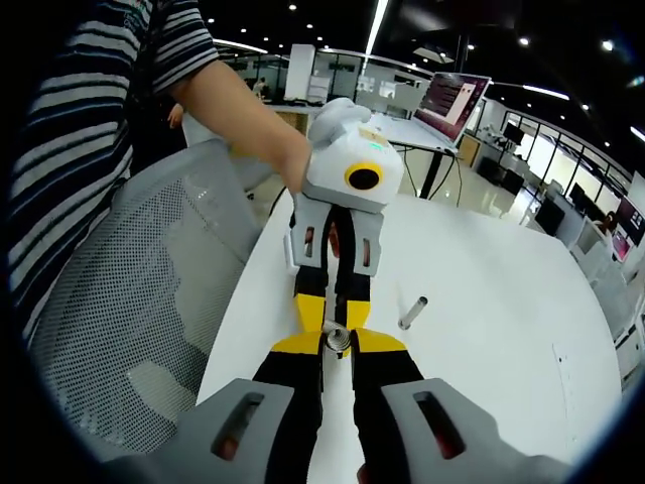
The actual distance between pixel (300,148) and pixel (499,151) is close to 5313 millimetres.
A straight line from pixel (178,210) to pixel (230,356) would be 185 millimetres long.
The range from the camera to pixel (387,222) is 427 millimetres.
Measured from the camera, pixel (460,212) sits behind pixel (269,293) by 263 millimetres.
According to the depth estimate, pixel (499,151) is 3388 millimetres from the camera.
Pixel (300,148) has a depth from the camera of 215 millimetres.
